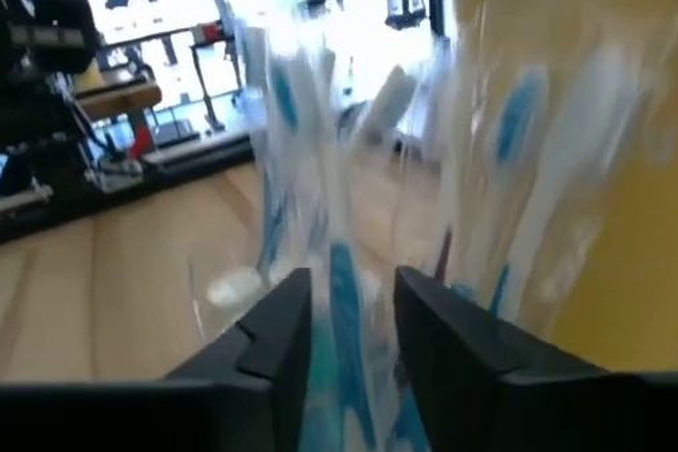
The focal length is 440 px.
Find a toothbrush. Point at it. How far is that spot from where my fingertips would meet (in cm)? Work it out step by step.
Where the fingertips would meet: pixel (361, 289), depth: about 10.9 cm
Toothbrush: pixel (597, 93), depth: about 10.2 cm
Ahead = object depth - fingertip depth = 10.2 - 10.9 = -0.7 cm
Right of the fingertips: about 5.6 cm
Down from the fingertips: about -4.7 cm
Distance = sqrt(ahead^2 + right^2 + down^2) = sqrt((-0.7)^2 + 5.6^2 + (-4.7)^2) = 7.3 cm
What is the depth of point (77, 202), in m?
0.506
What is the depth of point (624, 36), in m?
0.105
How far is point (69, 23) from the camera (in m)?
0.336
